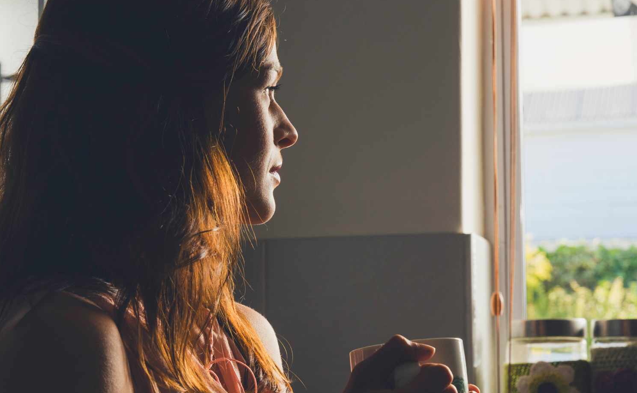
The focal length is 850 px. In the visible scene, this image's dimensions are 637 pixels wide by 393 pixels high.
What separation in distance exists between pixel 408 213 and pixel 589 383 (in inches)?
16.3

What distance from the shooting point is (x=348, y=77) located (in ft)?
5.02

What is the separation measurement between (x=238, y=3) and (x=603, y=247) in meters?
1.49

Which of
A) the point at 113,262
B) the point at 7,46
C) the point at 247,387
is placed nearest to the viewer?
the point at 113,262

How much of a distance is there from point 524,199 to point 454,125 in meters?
0.30

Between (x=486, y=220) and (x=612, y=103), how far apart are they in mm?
466

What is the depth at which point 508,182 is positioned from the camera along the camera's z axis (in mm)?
1644

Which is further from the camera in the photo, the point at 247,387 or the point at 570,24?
the point at 570,24

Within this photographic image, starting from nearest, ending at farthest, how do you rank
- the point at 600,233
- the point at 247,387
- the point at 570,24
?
the point at 247,387 < the point at 570,24 < the point at 600,233

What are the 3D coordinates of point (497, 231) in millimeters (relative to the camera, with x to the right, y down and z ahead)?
(340, 66, 1608)

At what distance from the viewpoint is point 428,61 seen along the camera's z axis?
1496 millimetres

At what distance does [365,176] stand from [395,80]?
18 centimetres

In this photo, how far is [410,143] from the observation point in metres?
1.49

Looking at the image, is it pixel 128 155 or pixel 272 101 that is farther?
pixel 272 101

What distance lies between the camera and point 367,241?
147cm

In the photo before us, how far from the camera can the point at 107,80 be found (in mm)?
668

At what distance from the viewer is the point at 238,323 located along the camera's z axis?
2.72 feet

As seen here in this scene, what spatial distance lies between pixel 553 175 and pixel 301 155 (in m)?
0.56

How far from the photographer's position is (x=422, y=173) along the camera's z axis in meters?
1.47

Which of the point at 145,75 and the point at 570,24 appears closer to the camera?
the point at 145,75

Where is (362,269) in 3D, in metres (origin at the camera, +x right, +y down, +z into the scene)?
(0.08, 0.13, 1.46)

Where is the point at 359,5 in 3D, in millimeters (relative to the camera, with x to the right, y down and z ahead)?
(74, -345, 1540)

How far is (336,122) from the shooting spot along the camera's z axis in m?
1.53
